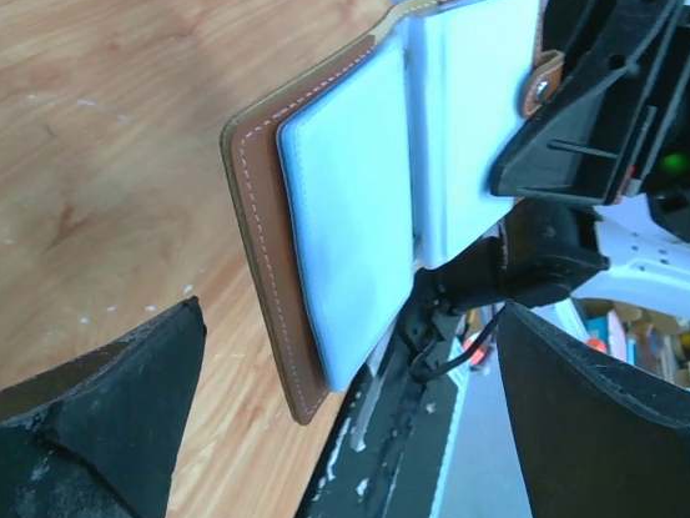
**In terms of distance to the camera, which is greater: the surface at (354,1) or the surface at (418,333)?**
The farther one is the surface at (354,1).

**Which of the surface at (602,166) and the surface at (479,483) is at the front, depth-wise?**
The surface at (602,166) is nearer.

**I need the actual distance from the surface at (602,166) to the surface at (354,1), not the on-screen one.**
Approximately 40.2 cm.

